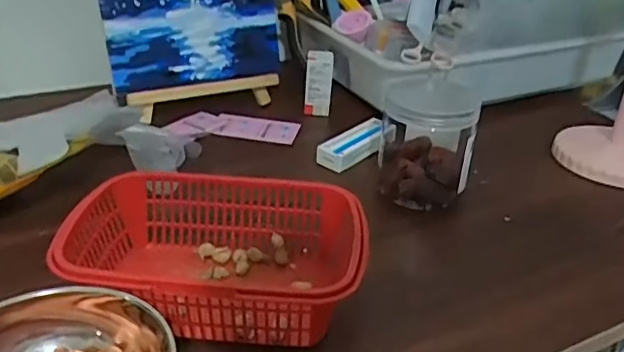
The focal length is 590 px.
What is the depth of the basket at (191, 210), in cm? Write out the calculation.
Edge pixels: (47, 248), (365, 271)
True size ~ 22.7 cm
Size in the image = sqrt((365 - 47)**2 + (271 - 248)**2) = 319 px
Distance from the camera = focal length * true size / size in the image = 590 * 22.7 / 319 = 42.0 cm
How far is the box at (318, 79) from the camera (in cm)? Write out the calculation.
Edge pixels: (320, 50), (316, 116)
True size ~ 7.7 cm
Size in the image = sqrt((320 - 316)**2 + (116 - 50)**2) = 66 px
Distance from the camera = focal length * true size / size in the image = 590 * 7.7 / 66 = 68.8 cm
